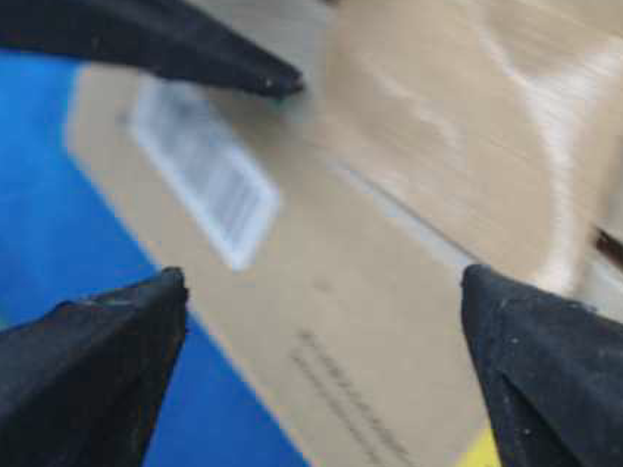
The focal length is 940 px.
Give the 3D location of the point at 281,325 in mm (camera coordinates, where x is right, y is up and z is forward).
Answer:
(-8, -23, 239)

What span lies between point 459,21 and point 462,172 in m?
0.030

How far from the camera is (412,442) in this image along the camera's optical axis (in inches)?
8.26

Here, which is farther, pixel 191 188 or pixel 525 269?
pixel 191 188

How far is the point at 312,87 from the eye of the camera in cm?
21.9

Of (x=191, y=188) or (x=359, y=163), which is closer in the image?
(x=359, y=163)

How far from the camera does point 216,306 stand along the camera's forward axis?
25.9cm

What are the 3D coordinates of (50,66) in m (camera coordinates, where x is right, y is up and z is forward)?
(-0.138, 0.088, 0.495)

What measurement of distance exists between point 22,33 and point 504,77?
9.3 centimetres

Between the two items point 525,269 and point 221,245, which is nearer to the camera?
point 525,269

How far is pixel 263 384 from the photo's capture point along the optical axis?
248mm

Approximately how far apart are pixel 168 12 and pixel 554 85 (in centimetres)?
7.9

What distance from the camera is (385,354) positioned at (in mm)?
213

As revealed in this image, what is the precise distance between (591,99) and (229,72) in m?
0.074

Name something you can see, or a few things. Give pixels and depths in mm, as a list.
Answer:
- tape (472, 103): 189 mm

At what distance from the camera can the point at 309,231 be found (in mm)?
226

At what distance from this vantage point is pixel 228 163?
0.245 metres

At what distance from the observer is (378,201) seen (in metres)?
0.209
